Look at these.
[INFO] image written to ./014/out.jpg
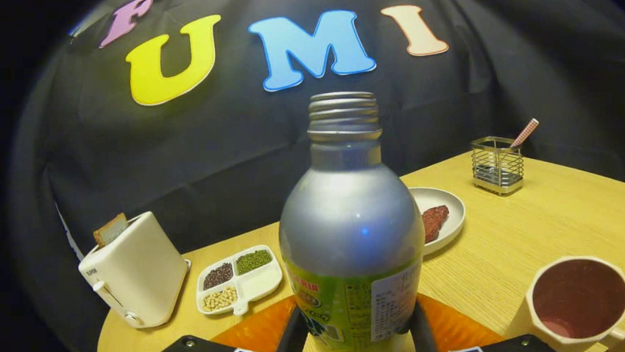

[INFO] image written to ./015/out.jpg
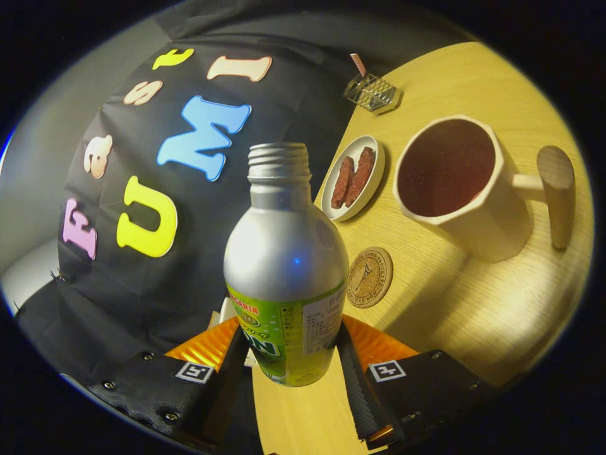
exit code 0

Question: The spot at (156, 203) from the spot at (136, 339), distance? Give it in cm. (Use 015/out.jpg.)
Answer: It comes to 72.0 centimetres.

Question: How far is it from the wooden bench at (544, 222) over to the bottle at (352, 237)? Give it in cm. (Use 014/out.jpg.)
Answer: 32.9 centimetres

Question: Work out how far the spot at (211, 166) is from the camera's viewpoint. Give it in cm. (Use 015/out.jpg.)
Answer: 62.7 centimetres, roughly.

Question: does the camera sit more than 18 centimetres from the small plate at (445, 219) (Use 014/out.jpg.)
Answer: Yes.

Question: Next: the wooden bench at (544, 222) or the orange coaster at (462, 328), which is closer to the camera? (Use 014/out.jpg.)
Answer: I'd say the orange coaster.

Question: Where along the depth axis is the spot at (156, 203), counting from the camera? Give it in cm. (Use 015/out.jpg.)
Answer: Estimated at 60.7 centimetres.

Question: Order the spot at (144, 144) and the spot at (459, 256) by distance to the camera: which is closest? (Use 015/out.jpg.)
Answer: I'd say the spot at (459, 256).

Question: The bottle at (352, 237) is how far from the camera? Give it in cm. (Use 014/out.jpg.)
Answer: Its depth is about 7.6 centimetres.

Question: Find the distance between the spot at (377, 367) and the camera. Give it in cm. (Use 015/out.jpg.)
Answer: Close to 6.5 centimetres.

